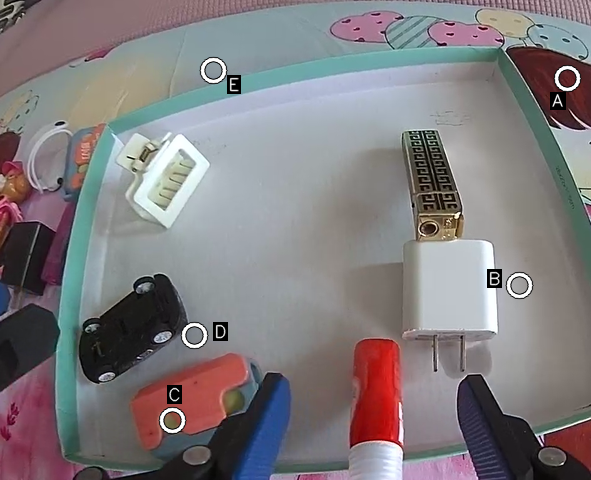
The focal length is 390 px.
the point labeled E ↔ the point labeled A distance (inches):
11
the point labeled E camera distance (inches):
12
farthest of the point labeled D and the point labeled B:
point labeled D
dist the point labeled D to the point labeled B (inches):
7
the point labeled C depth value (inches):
6
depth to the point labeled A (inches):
9
